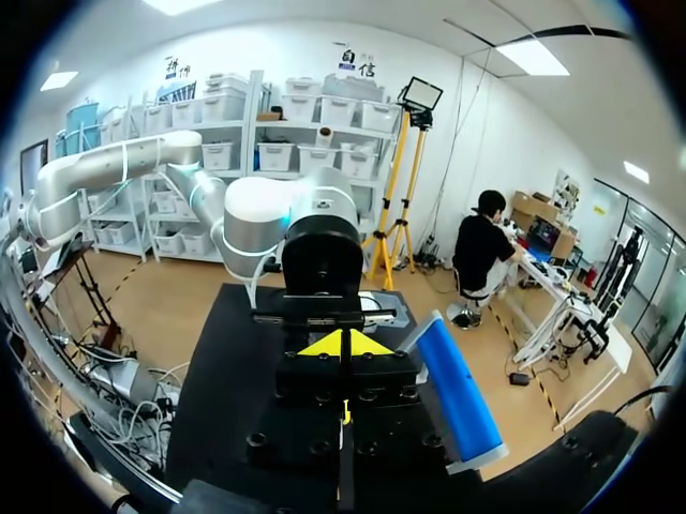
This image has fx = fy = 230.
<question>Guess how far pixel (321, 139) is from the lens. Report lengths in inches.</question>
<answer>Roughly 56.8in</answer>
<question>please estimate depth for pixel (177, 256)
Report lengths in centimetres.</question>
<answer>Roughly 187.1cm</answer>
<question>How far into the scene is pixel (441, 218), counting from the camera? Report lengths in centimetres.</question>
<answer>Roughly 261.9cm</answer>
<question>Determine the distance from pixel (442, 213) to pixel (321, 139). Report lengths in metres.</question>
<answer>Roughly 1.797m</answer>
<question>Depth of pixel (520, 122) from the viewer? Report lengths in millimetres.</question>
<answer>Roughly 2039mm</answer>
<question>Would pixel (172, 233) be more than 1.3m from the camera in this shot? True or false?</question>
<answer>True</answer>
